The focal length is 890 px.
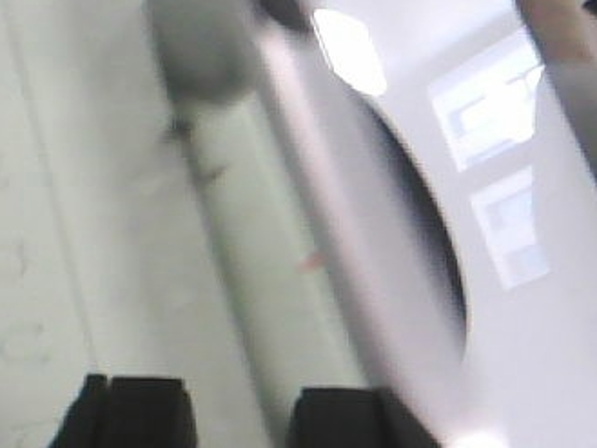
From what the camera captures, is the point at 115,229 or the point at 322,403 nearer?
the point at 322,403

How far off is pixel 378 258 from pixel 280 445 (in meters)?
0.046

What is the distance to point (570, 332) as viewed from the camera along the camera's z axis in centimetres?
67.8

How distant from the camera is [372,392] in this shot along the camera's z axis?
112 millimetres

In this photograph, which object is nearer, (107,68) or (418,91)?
(107,68)

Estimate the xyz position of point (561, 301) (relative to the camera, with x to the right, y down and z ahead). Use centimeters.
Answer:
(20.0, 6.0, 69.1)

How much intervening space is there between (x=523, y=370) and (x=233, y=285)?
1.411ft

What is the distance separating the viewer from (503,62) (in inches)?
32.82

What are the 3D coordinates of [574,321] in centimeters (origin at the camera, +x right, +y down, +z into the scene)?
(21.0, 7.5, 69.3)

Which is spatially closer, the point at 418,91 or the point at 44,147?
the point at 44,147

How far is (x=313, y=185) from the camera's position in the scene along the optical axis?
0.180 m

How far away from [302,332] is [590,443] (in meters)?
0.473

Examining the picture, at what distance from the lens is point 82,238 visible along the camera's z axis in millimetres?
182

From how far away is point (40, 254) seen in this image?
17.5 centimetres

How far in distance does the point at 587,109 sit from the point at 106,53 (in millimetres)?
784

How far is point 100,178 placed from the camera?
19.0 cm

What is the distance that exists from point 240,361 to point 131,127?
5.8 centimetres

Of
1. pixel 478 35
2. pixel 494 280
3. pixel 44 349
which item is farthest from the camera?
pixel 478 35

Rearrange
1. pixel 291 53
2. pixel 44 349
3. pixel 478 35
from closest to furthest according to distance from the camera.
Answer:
pixel 44 349 < pixel 291 53 < pixel 478 35

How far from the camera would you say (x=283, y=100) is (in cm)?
18.6

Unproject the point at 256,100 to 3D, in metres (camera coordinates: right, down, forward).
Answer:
(-0.009, -0.027, 0.192)

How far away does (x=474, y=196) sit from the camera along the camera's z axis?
0.652 meters

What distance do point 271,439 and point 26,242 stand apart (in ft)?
0.216
